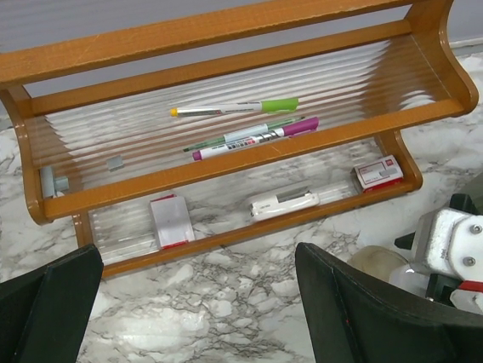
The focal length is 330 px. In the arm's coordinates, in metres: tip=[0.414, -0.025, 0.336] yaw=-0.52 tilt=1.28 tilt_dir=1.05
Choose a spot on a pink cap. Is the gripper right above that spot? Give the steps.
Pink cap: at (309, 123)
Going straight down, the gripper lands at: (200, 317)
Offset right in the image ≈ 0.116 m
Offset up in the image ≈ 0.183 m
Image right, in the arm's axes = (cos(yaw), sin(yaw)) = (cos(-0.52), sin(-0.52)) = (0.868, -0.497)
Image up, in the arm's axes = (-sin(yaw), cos(yaw)) = (0.497, 0.868)
Move = offset right × image right + offset up × image up = 0.116 × (0.868, -0.497) + 0.183 × (0.497, 0.868) = (0.192, 0.101) m
Goal = tip + move = (0.414, -0.025) + (0.192, 0.101) = (0.606, 0.076) m
Distance to move = √(0.192² + 0.101²) = 0.217 m
Lined up (within 0.02 m)? 0.217 ≥ 0.02, so no
